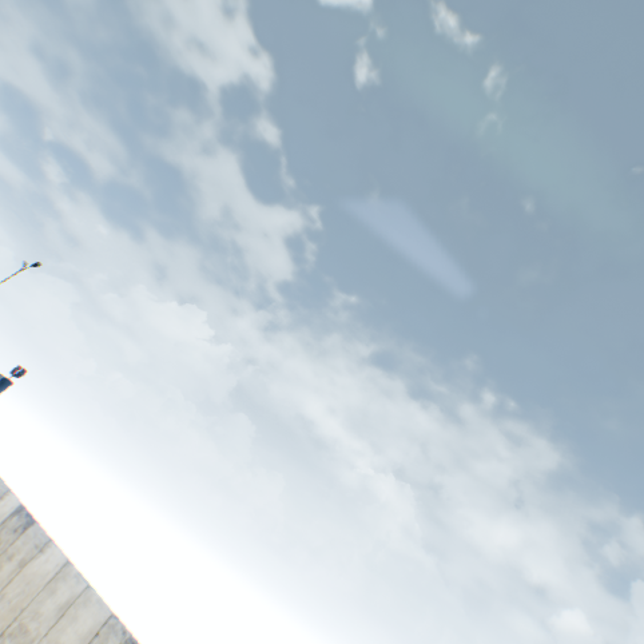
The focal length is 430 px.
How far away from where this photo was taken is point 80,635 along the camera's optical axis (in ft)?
30.0

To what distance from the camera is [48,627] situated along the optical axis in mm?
9654

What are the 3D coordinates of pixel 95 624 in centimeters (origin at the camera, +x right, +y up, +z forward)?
(-442, -609, 919)

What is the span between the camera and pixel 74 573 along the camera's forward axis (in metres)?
10.5

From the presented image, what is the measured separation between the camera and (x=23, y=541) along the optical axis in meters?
12.1

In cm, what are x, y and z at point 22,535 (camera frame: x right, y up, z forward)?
(-779, -567, 1236)

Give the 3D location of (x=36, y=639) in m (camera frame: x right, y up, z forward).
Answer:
(-5.74, -6.55, 9.56)

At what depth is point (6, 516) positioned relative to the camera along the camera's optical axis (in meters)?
13.3

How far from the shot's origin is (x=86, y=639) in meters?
9.03

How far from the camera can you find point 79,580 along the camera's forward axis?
1026 centimetres

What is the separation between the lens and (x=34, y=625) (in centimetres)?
986

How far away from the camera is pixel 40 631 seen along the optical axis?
9.66 metres
